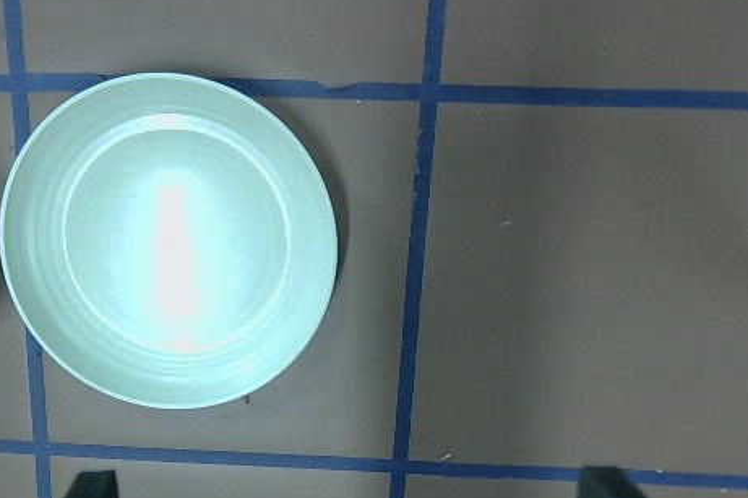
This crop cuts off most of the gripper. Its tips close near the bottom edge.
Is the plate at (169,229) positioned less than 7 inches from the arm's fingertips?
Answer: no
